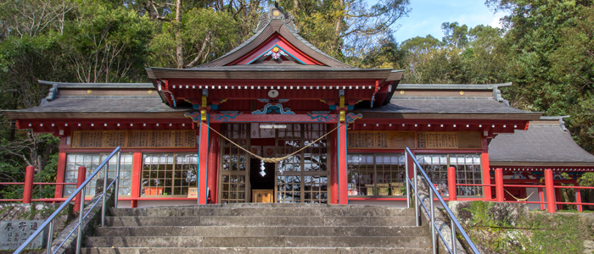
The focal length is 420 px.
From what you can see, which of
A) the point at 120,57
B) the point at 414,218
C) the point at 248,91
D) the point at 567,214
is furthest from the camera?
the point at 120,57

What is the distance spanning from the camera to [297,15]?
87.2 feet

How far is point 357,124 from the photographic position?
11859mm

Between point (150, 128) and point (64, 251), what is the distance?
6775 mm

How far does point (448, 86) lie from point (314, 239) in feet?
31.1

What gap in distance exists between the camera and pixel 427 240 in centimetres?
634

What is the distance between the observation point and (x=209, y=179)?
37.7 feet

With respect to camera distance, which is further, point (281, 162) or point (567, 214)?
point (281, 162)

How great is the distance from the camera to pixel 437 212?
281 inches

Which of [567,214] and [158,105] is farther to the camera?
[158,105]

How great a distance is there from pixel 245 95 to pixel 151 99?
438 centimetres

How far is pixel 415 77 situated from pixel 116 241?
2665 centimetres

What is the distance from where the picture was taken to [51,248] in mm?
5445

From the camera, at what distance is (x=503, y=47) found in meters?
29.3

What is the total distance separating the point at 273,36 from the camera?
11.5 metres

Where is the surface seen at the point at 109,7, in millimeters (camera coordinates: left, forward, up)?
(10553, 23422, 6742)

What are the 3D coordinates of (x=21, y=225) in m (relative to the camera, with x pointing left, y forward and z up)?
(5.44, 8.23, -1.95)

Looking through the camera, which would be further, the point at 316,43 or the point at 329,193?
the point at 316,43

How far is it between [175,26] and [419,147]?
16.6 m

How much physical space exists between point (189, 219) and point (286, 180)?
207 inches

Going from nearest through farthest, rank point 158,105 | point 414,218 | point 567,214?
point 414,218, point 567,214, point 158,105

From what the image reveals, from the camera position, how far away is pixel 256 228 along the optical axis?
6.59m

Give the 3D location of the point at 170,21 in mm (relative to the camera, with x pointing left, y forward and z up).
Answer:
(7188, 23797, 6027)
